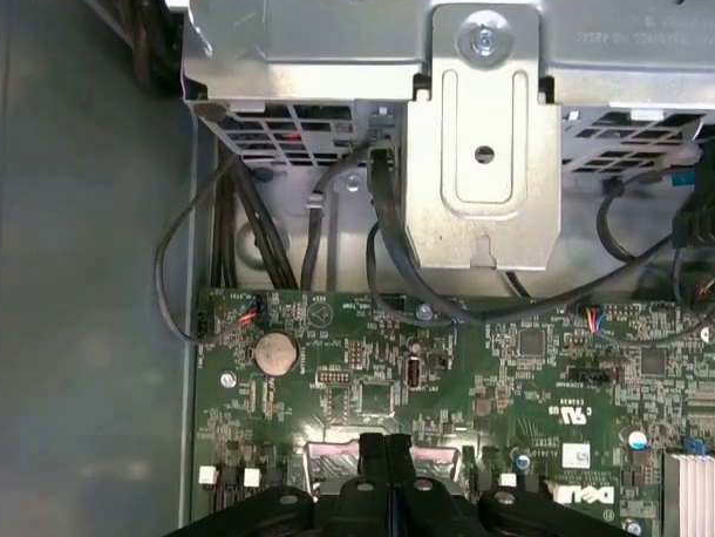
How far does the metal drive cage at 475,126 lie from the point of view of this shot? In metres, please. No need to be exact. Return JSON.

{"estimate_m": 0.15}

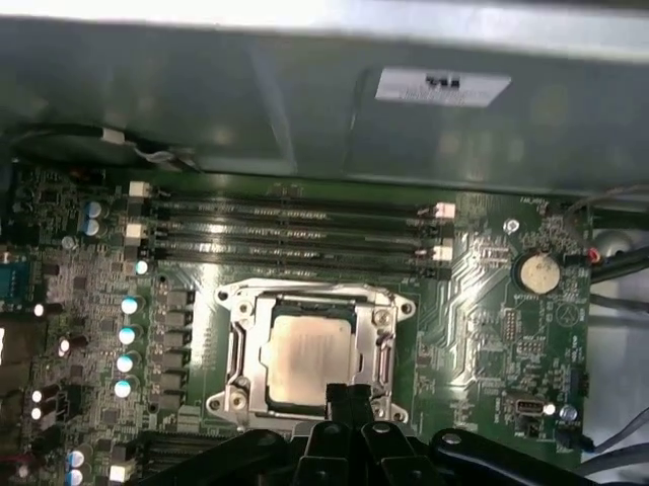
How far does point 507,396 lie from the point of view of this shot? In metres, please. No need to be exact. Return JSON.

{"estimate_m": 0.21}

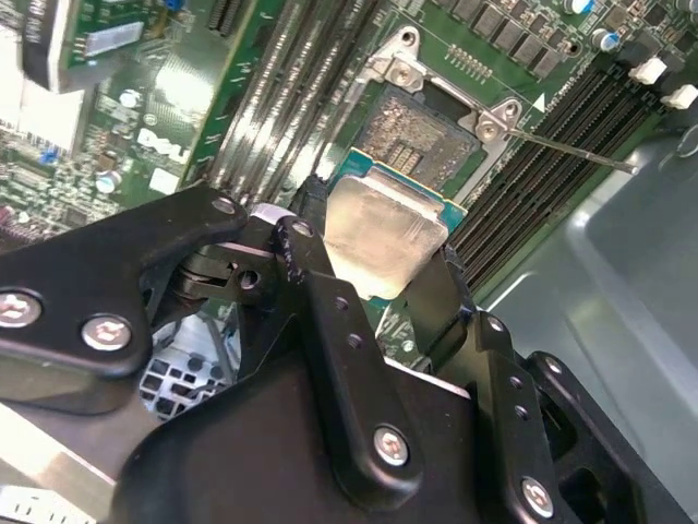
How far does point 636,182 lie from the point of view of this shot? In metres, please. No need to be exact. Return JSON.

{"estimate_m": 0.20}

